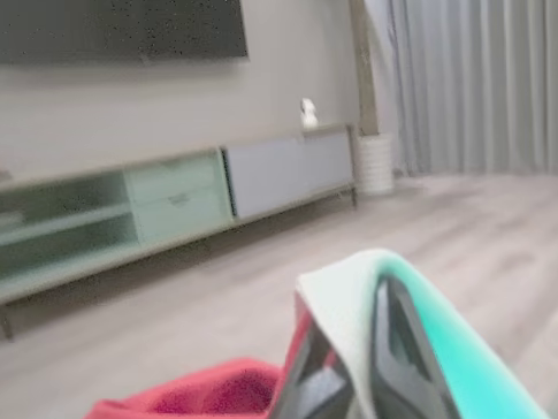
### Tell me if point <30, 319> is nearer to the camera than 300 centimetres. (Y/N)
Y

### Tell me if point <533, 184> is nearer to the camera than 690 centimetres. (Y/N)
Y

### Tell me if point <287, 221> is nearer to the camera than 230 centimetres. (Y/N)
N

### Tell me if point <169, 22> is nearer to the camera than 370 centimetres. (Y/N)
Y

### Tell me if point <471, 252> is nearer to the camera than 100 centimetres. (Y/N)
N

